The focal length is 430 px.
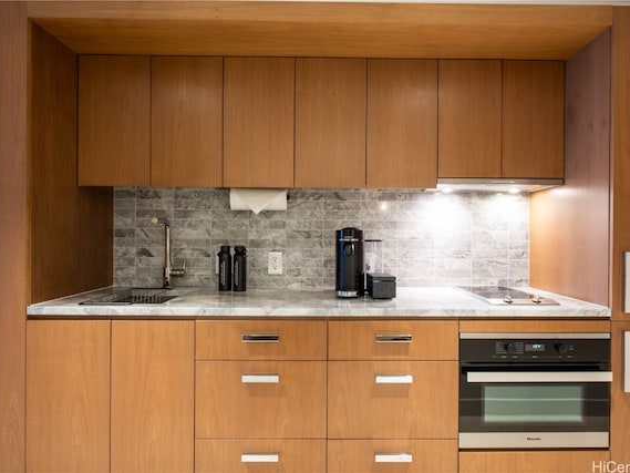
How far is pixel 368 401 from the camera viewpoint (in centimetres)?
184

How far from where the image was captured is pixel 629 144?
1.80m

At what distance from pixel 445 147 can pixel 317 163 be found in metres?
0.65

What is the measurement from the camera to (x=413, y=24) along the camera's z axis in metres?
1.85

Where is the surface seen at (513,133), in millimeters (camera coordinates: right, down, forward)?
(1003, -521, 2162)

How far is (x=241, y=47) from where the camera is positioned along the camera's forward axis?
2.09 metres

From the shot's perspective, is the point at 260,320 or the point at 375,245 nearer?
the point at 260,320

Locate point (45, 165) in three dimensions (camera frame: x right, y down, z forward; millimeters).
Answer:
(-1205, -318, 1986)

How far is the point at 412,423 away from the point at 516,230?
1328 mm

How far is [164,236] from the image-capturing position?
99.7 inches

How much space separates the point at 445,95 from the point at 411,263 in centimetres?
94

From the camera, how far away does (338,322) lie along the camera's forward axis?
1849mm

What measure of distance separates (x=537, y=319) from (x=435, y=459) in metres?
0.74

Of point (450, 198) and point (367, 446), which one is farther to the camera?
point (450, 198)

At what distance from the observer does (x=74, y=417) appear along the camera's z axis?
6.18 feet

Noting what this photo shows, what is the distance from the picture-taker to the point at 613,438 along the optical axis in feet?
5.96

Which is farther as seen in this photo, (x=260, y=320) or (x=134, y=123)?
(x=134, y=123)

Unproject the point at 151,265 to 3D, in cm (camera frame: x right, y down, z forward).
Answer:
(-95, 17, 254)

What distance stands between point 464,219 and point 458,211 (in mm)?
62

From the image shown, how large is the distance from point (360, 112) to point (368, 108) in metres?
0.04

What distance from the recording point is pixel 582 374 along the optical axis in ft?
5.90
